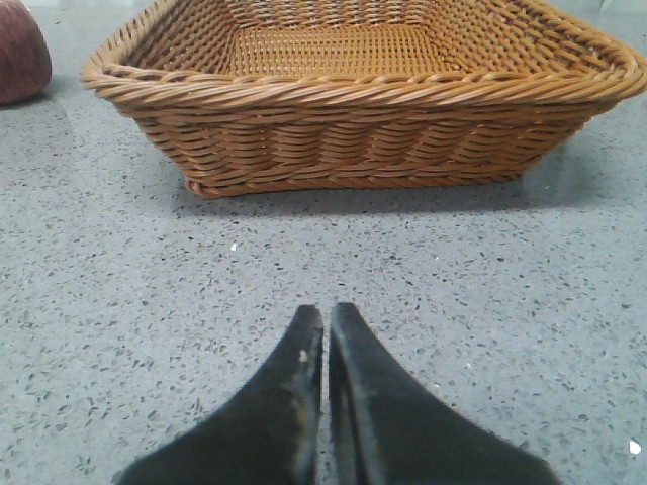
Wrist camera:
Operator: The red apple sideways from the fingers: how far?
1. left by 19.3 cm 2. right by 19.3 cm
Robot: 1
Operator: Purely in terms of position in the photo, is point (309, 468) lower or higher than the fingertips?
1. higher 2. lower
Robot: 2
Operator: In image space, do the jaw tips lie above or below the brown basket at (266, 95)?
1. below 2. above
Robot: 1
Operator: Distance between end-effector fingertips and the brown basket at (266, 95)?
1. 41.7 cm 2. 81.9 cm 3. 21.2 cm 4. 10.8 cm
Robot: 4
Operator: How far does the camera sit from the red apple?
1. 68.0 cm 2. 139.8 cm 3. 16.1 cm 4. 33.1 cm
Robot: 4
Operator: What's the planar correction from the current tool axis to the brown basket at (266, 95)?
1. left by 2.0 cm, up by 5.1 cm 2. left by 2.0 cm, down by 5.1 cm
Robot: 1
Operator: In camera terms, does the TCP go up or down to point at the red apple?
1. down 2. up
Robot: 2
